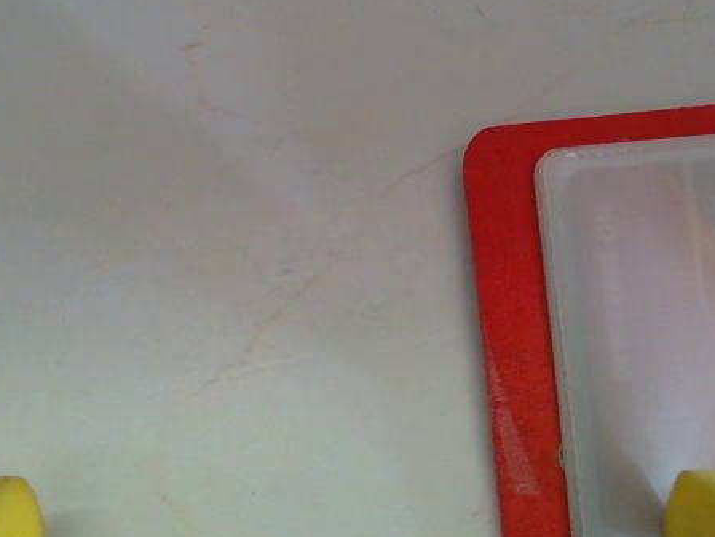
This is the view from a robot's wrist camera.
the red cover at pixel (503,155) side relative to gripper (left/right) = right
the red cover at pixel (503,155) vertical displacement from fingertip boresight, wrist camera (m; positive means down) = -0.044
